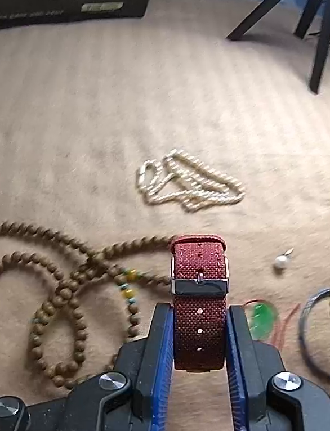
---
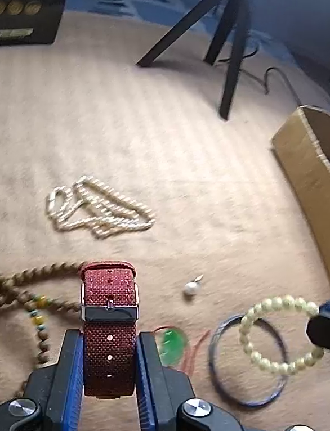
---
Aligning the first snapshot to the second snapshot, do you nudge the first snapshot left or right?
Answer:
left
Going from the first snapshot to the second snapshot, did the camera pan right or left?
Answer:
right
